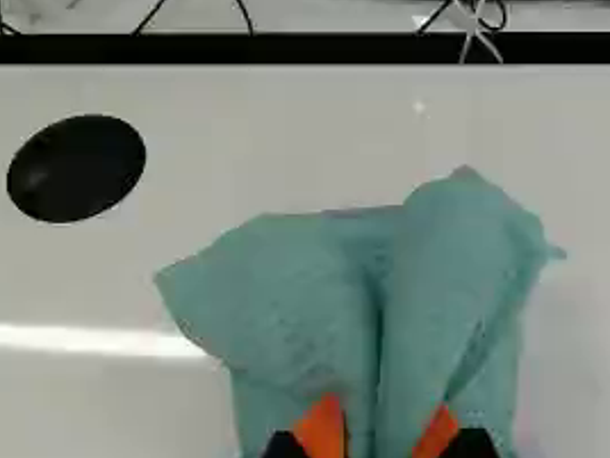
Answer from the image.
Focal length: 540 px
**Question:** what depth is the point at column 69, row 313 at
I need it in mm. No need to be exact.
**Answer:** 326 mm

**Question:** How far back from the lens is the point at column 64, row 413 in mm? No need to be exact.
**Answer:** 290 mm

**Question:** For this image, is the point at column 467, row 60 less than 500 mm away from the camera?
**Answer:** yes

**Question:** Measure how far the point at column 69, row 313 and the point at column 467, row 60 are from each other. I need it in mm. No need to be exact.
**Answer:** 322 mm

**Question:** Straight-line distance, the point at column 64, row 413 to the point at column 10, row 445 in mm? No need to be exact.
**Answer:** 29 mm

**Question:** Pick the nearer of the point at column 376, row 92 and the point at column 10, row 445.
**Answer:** the point at column 10, row 445

